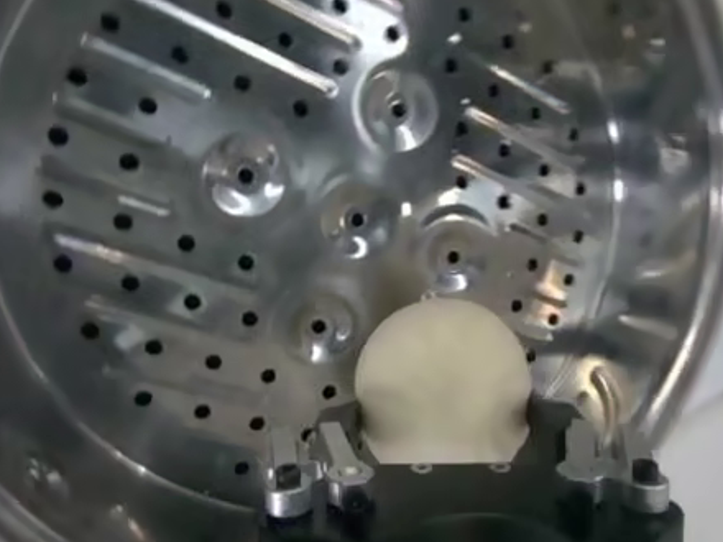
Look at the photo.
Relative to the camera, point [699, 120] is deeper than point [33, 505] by 35 mm.
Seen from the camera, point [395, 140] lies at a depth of 246 mm.
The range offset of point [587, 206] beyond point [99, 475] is 49 mm.
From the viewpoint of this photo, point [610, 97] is 251 mm away.
